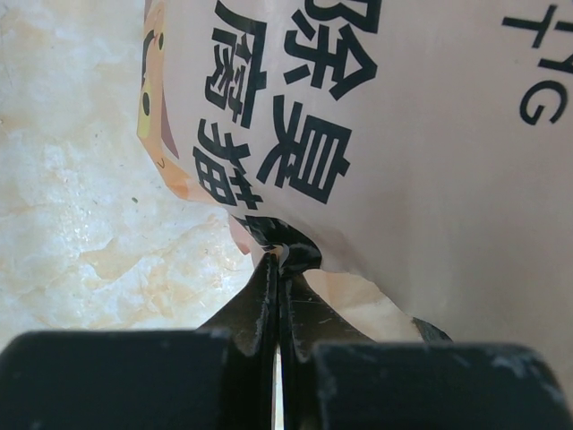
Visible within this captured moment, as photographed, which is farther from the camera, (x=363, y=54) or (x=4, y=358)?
(x=363, y=54)

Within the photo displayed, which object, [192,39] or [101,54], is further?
[101,54]

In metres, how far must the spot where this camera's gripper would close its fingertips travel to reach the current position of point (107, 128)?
0.174

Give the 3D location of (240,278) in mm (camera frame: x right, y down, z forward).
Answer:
(-36, 49, 298)

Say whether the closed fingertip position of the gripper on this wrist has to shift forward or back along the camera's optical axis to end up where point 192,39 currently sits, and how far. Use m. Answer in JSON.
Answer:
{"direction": "back", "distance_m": 0.035}

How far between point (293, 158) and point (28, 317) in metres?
0.275

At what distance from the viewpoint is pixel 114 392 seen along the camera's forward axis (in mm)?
30

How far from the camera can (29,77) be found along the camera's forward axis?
23.8 cm

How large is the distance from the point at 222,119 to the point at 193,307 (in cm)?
21.9

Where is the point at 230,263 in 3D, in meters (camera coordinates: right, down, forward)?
(-0.043, 0.037, 0.294)

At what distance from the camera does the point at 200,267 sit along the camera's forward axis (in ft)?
0.953

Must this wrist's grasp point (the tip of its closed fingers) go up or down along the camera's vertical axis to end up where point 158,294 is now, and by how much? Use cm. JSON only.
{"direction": "down", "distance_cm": 4.1}

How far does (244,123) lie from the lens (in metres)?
0.105

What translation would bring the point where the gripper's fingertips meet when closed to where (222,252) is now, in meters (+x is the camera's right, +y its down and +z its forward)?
(-0.046, 0.009, 0.141)

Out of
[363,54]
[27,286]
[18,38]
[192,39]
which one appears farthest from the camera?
[27,286]

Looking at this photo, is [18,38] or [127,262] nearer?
[18,38]

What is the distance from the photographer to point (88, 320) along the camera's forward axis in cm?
28.5

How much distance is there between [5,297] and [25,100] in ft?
0.459

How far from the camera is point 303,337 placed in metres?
0.075

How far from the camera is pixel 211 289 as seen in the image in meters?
0.297

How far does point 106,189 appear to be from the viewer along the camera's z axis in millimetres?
264

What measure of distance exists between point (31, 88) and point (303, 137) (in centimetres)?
22.6

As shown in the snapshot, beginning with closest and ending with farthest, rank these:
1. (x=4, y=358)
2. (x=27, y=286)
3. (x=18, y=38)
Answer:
(x=4, y=358) → (x=18, y=38) → (x=27, y=286)

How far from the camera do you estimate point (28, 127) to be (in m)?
0.245

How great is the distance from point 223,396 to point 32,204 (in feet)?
0.921

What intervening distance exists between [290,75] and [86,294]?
0.834 ft

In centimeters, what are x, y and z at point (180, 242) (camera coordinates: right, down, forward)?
(-7.8, 2.0, 28.3)
